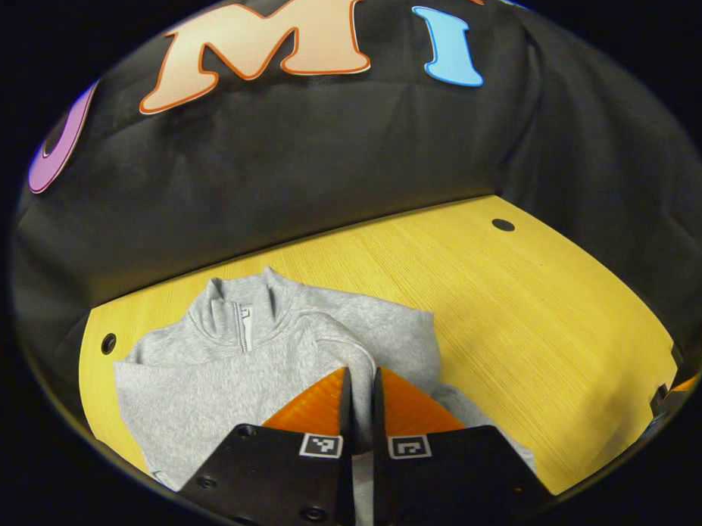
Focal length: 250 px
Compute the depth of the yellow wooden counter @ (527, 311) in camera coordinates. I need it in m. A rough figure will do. ~0.28m
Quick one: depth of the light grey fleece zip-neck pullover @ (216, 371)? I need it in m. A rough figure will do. ~0.23m
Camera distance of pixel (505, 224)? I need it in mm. ~465mm
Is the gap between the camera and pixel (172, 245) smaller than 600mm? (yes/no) Yes
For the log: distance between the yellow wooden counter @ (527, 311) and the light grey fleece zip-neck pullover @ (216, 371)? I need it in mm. ~429mm
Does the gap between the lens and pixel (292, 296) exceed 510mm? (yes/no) No
